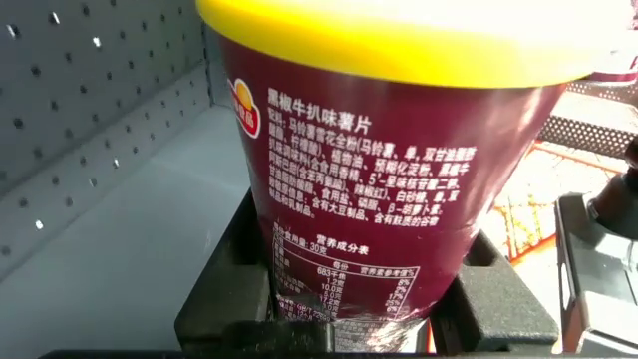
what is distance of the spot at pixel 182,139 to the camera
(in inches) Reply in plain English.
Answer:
In this image, the depth of the spot at pixel 182,139 is roughly 12.5 inches.
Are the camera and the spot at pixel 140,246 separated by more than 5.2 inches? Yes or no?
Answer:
yes
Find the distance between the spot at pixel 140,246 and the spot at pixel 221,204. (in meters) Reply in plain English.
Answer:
Going straight from the spot at pixel 140,246 to the spot at pixel 221,204 covers 0.067 meters.
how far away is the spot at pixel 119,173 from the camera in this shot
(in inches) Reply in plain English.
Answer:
The camera is separated from the spot at pixel 119,173 by 11.0 inches.
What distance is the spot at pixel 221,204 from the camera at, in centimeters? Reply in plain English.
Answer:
The spot at pixel 221,204 has a depth from the camera of 26.7 centimeters.
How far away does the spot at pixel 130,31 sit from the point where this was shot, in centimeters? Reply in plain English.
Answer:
The z-distance from the camera to the spot at pixel 130,31 is 25.5 centimeters.
